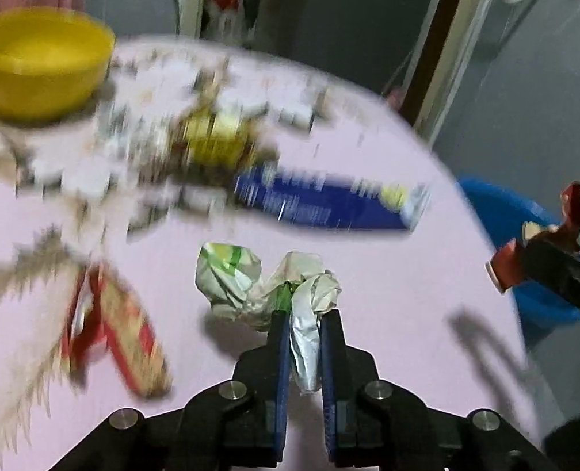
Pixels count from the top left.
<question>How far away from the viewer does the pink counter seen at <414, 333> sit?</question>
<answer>Depth: 0.186 m.</answer>
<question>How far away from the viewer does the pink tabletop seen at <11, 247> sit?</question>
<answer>Depth: 0.151 m.</answer>
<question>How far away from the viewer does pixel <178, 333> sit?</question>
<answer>Depth: 0.154 m.</answer>
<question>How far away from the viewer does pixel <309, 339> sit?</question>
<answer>Depth: 0.112 m.</answer>
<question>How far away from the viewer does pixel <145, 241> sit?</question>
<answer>Depth: 0.182 m.</answer>
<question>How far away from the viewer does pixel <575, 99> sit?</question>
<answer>Depth: 0.587 m.</answer>
